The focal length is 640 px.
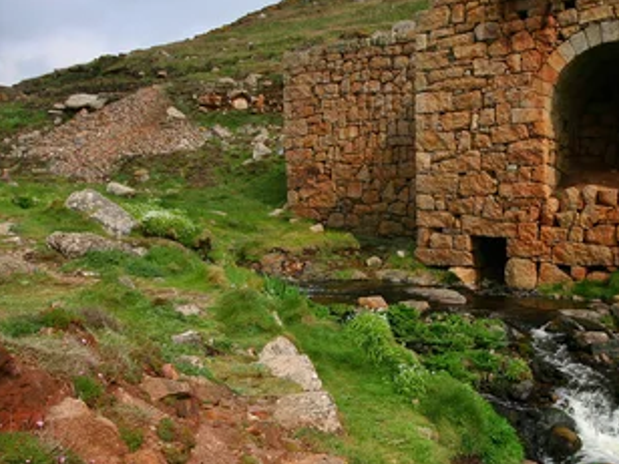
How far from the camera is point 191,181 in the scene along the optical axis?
20.0 metres

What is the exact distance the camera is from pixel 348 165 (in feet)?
54.0

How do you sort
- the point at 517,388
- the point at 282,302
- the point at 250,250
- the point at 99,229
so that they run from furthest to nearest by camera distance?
the point at 250,250 > the point at 99,229 > the point at 282,302 > the point at 517,388

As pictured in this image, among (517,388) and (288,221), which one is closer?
(517,388)

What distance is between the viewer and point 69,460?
3122 millimetres

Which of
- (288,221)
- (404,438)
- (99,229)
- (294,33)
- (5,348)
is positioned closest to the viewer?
(5,348)

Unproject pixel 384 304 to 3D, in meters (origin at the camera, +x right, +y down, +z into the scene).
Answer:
(1.18, 1.12, 9.79)

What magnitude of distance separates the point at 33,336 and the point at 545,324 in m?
7.02

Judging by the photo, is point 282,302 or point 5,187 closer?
point 282,302

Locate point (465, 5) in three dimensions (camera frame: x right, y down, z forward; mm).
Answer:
(2968, -4276, 12117)

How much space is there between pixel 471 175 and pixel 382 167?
3.91 metres

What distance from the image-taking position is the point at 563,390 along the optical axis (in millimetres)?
6822

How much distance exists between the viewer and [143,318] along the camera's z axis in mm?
6375

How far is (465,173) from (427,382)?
6.99m

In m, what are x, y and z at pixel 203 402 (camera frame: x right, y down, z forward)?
(-0.73, 1.23, 4.67)

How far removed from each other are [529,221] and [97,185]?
11507 mm

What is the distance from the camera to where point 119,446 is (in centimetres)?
351

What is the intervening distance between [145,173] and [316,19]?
25977 millimetres

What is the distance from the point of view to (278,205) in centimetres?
1806

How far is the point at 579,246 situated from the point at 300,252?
5794 millimetres

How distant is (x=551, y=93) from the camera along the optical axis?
11.4 m

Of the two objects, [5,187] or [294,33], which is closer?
[5,187]

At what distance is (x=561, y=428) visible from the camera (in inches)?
236
